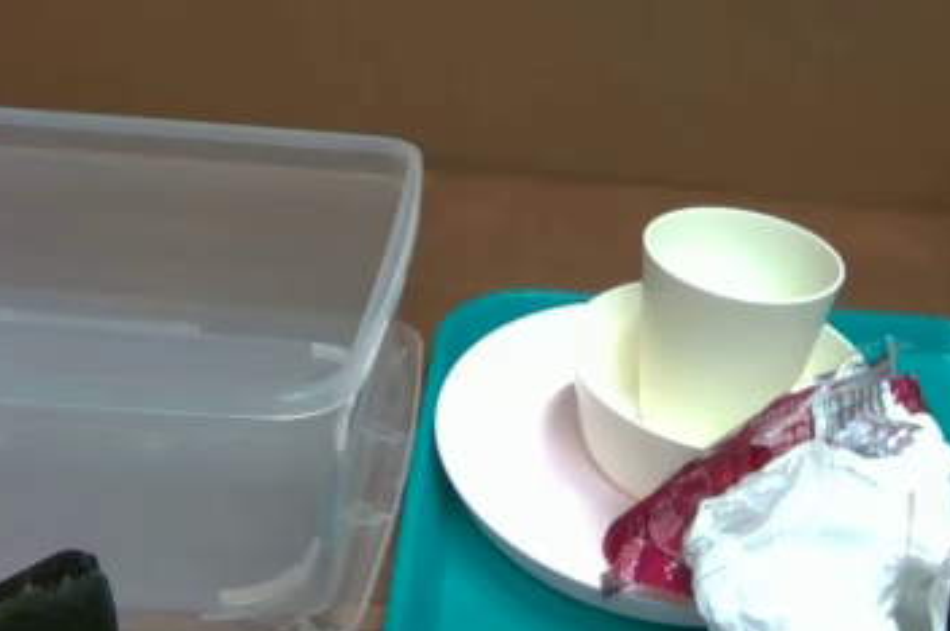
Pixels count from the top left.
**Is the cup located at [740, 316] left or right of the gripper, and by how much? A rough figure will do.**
3 inches to the right

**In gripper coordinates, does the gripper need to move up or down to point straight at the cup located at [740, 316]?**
down

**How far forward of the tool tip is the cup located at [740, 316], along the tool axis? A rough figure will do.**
8 inches

